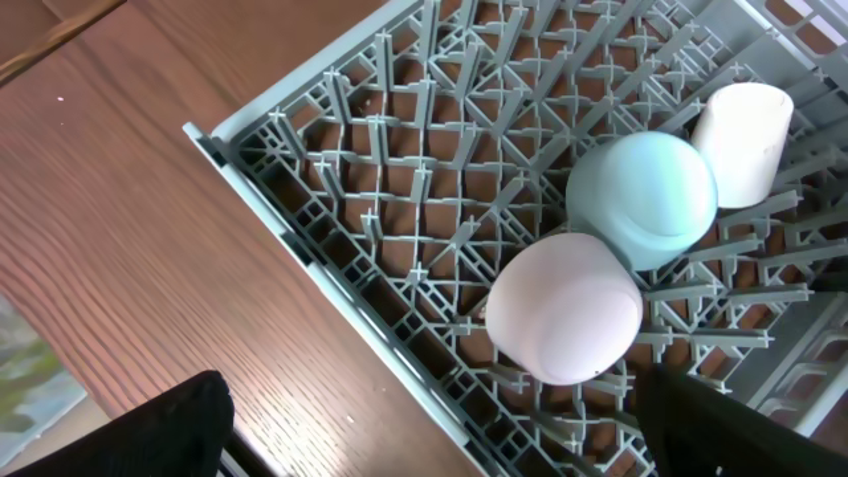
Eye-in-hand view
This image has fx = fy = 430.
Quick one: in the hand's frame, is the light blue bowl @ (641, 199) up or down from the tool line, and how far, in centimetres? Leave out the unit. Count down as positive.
4.5

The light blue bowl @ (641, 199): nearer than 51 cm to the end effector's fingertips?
Yes.

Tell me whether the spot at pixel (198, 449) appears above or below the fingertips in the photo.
Below.

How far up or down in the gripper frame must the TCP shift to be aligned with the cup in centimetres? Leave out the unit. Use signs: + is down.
-0.4

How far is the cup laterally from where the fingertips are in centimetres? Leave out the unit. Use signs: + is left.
-25.0

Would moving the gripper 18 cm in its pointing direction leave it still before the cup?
Yes.

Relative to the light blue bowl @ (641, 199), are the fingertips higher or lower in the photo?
Lower.

